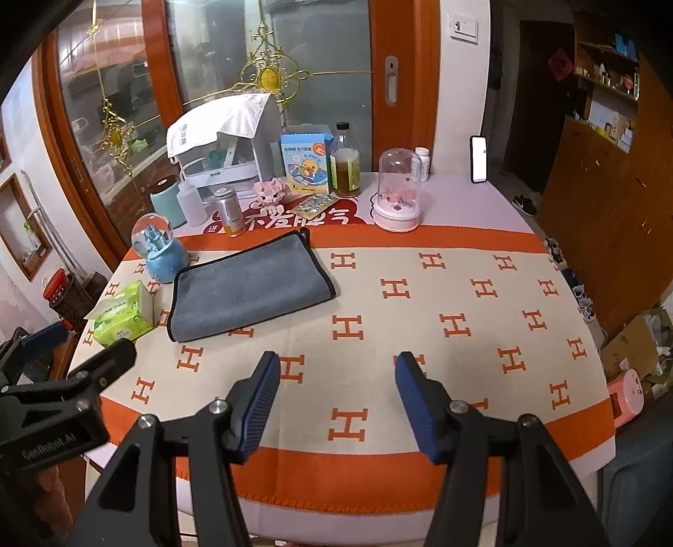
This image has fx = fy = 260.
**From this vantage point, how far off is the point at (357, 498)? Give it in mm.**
Around 234 mm.

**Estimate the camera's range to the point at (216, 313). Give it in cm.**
Roughly 40.4 cm.

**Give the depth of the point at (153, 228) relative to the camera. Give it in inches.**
16.7 in or so.

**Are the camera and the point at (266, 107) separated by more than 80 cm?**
no

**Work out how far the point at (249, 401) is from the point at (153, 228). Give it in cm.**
Close to 51.5 cm.

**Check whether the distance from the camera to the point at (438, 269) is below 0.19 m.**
no

